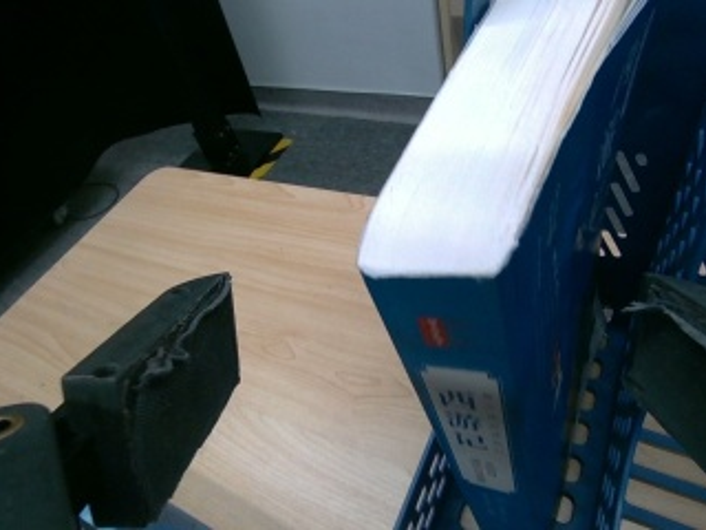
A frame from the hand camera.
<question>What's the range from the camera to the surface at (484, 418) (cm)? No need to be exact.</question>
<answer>13</answer>
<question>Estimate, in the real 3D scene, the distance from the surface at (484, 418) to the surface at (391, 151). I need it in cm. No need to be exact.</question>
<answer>145</answer>
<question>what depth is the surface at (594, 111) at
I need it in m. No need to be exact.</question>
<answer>0.13</answer>
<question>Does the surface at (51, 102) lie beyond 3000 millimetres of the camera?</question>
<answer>no</answer>
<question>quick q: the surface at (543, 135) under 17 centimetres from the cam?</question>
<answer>yes</answer>
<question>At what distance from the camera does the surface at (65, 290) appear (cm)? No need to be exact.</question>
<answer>50</answer>
